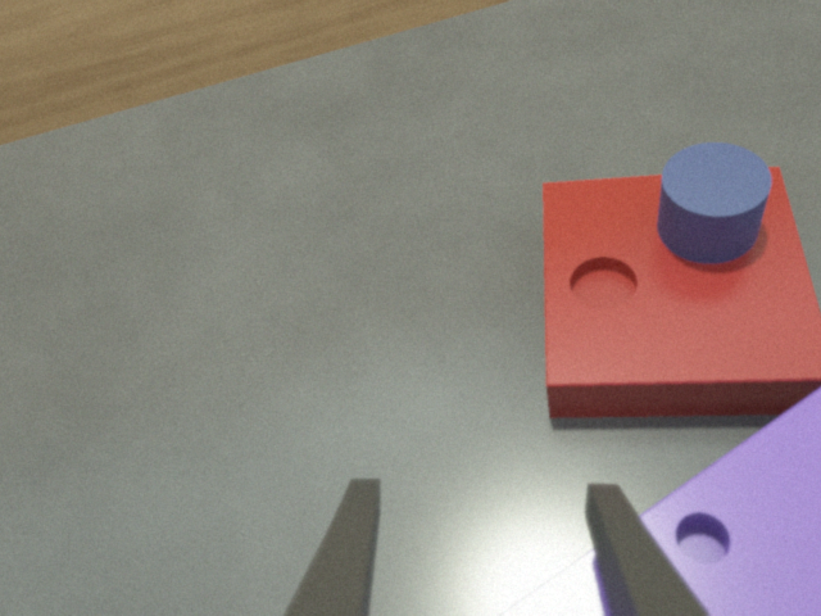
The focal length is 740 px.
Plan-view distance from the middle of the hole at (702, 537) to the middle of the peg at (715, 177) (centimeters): 11.3
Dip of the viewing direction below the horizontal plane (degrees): 52
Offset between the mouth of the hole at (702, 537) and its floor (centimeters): 0.8
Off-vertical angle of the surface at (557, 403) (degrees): 0
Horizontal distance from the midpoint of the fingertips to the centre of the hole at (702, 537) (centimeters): 4.1
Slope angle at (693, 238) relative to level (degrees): 90
